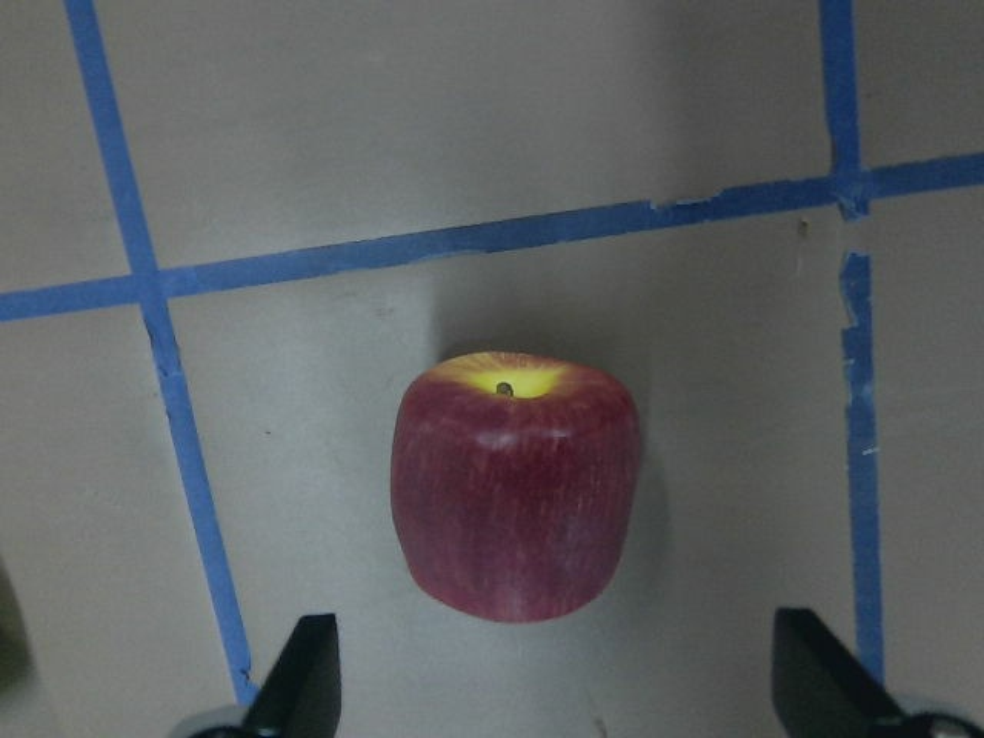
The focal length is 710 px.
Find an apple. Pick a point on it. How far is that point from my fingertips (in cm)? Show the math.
Where the fingertips would meet: at (551, 627), depth ≈ 16.0 cm
Apple: at (514, 472), depth ≈ 18.3 cm
Ahead = object depth - fingertip depth = 18.3 - 16.0 = 2.3 cm
Right of the fingertips ≈ -0.8 cm
Down from the fingertips ≈ -3.2 cm
Straight-line distance = sqrt(ahead^2 + right^2 + down^2) = sqrt(2.3^2 + (-0.8)^2 + (-3.2)^2) = 4.0 cm
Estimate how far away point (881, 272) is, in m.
0.236
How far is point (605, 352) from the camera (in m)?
0.248
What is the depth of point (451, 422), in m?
0.191
